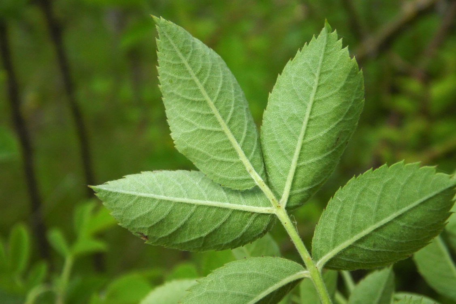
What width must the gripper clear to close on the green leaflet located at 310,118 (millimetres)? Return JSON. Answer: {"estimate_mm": 15}
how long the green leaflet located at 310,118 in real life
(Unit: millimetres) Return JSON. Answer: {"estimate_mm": 30}
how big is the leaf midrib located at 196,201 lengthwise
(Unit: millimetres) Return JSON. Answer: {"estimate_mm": 30}
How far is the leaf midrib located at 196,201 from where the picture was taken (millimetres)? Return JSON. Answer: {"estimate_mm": 93}
